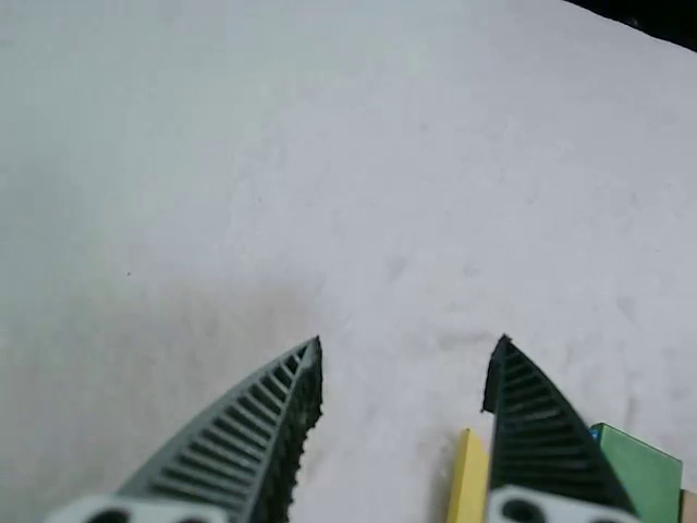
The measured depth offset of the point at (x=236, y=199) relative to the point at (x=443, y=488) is 4 cm.
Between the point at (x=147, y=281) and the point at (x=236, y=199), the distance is 5 cm.
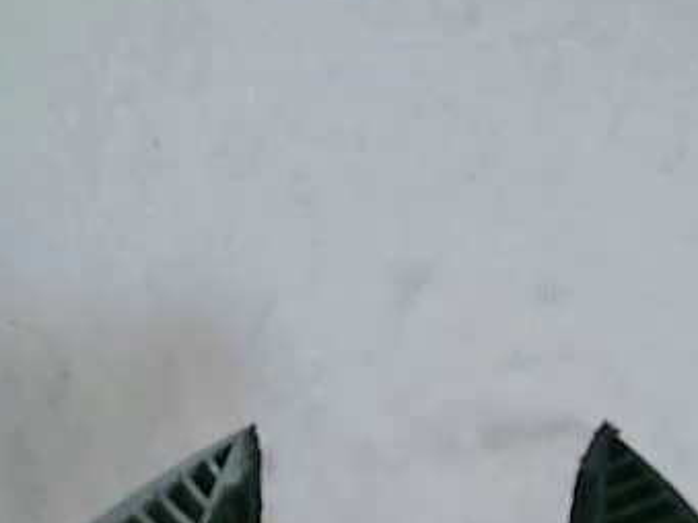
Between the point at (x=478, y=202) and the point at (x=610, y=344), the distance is 4 cm.
